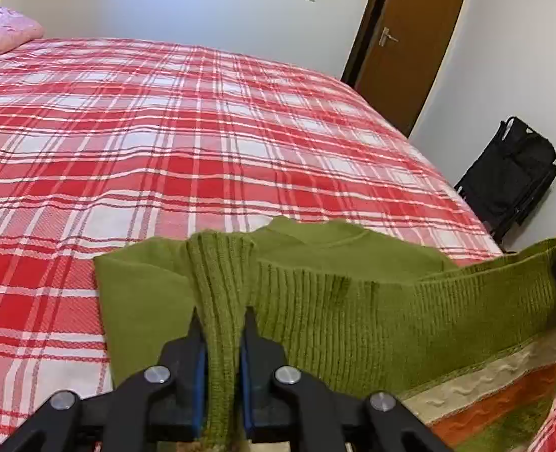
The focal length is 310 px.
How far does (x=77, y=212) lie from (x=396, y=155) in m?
0.624

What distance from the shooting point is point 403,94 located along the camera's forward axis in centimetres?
221.1

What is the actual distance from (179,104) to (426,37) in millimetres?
2326

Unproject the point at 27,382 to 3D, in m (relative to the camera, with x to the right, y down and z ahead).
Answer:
(-0.150, 0.099, 0.124)

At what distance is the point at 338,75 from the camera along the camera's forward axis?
2.109m

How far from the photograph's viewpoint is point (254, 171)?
382 mm

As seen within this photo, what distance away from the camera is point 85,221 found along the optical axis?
0.241m

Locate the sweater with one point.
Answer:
[383, 322]

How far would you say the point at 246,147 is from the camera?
426 mm

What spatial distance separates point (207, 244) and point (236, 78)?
29.08 inches

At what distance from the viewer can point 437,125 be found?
2327 mm

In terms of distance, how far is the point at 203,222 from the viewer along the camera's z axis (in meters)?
0.288

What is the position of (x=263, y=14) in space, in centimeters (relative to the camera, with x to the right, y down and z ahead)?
(-2.8, -139.4, 169.6)

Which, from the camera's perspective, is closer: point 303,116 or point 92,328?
point 92,328

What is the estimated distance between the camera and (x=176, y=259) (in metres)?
0.231

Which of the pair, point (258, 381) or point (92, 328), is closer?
point (258, 381)

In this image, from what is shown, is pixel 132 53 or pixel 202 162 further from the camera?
pixel 132 53

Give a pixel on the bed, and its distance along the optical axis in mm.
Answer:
(81, 156), 311 mm

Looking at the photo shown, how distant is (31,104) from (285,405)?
58.0 centimetres
